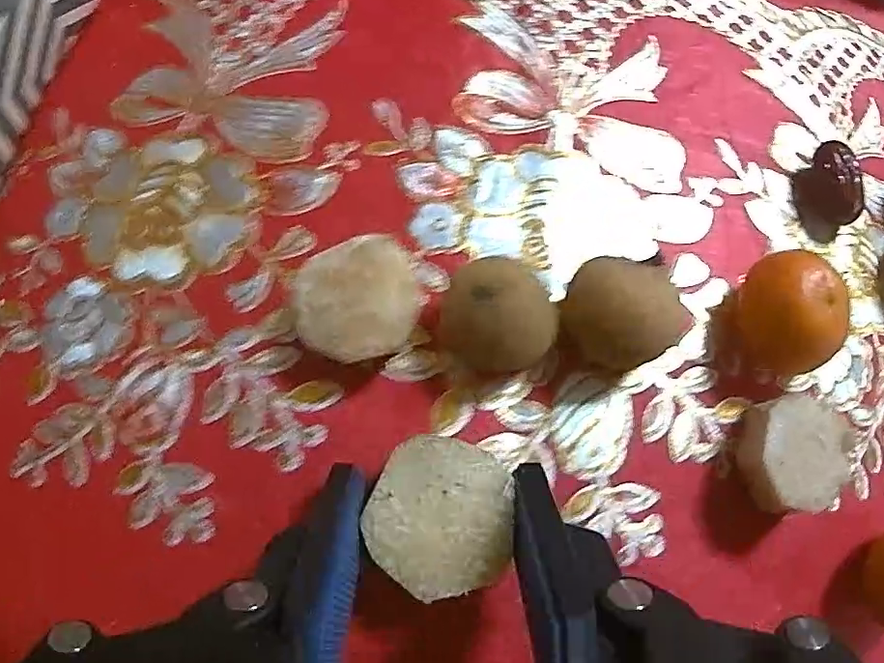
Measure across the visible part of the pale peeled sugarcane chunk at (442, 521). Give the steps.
Real size ≈ 3.2 cm
Edges: (407, 592), (479, 448)
Size in pixels = √((479 - 407)² + (592 - 448)²) = 161 px
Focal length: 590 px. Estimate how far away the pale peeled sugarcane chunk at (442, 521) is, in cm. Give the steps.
Depth = focal length × real size / size in pixels = 590 × 3.2 / 161 = 11.7 cm
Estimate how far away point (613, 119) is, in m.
0.166
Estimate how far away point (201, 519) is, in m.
0.124
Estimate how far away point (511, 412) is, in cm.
13.7
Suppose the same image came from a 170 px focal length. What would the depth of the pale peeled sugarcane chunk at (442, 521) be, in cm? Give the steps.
Depth = focal length × real size / size in pixels = 170 × 3.2 / 161 = 3.4 cm
